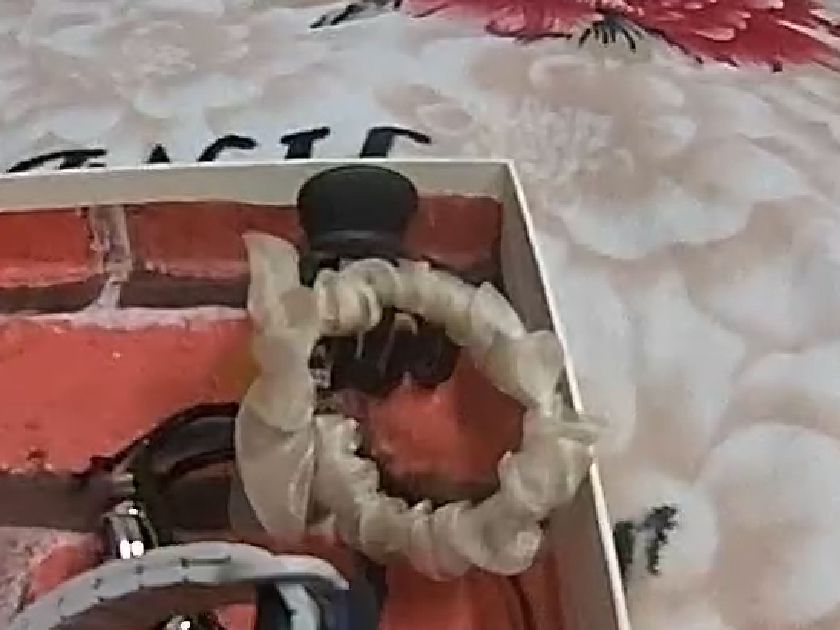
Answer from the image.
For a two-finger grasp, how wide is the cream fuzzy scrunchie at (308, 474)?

6.5 cm

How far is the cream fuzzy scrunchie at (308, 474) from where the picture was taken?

18.0 cm

